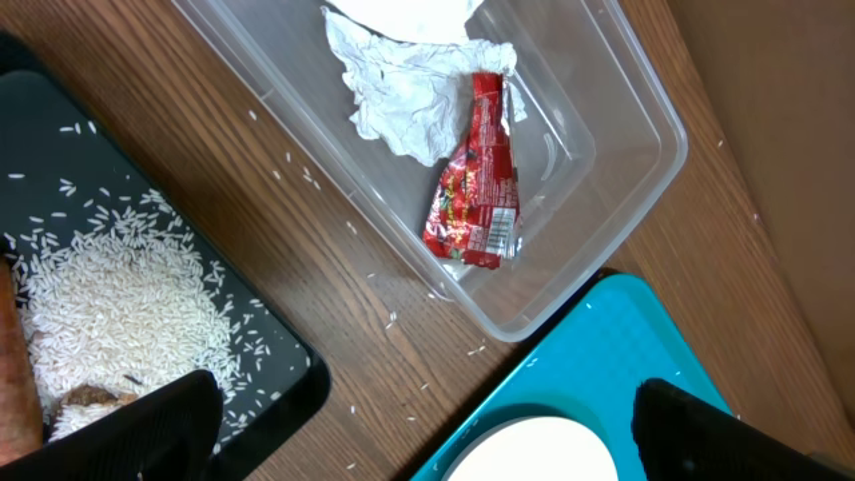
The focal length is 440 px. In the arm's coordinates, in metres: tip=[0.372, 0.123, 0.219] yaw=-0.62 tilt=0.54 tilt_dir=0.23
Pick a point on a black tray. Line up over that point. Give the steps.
Black tray: at (48, 154)
Going straight down, the gripper lands at: (309, 271)
Gap right in the picture ≈ -0.144 m
Gap up in the picture ≈ 0.073 m
Picture right, in the arm's axes = (cos(yaw), sin(yaw)) = (cos(-0.62), sin(-0.62)) = (0.814, -0.581)
Picture up, in the arm's axes = (-sin(yaw), cos(yaw)) = (0.581, 0.814)
Move = gap right × picture right + gap up × picture up = -0.144 × (0.814, -0.581) + 0.073 × (0.581, 0.814) = (-0.075, 0.143) m
New position = tip + move = (0.372, 0.123) + (-0.075, 0.143) = (0.297, 0.266) m
Distance to move = √((-0.075)² + 0.143²) = 0.161 m
Lined up already (within 0.02 m)? 0.161 ≥ 0.02, so no
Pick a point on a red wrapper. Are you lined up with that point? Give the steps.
Red wrapper: at (473, 215)
Going straight down, the gripper lands at: (309, 271)
Gap right in the picture ≈ 0.112 m
Gap up in the picture ≈ 0.039 m
Picture right, in the arm's axes = (cos(yaw), sin(yaw)) = (cos(-0.62), sin(-0.62)) = (0.814, -0.581)
Picture up, in the arm's axes = (-sin(yaw), cos(yaw)) = (0.581, 0.814)
Move = gap right × picture right + gap up × picture up = 0.112 × (0.814, -0.581) + 0.039 × (0.581, 0.814) = (0.114, -0.033) m
New position = tip + move = (0.372, 0.123) + (0.114, -0.033) = (0.486, 0.090) m
Distance to move = √(0.114² + (-0.033)²) = 0.119 m
Lined up (within 0.02 m)? 0.119 ≥ 0.02, so no
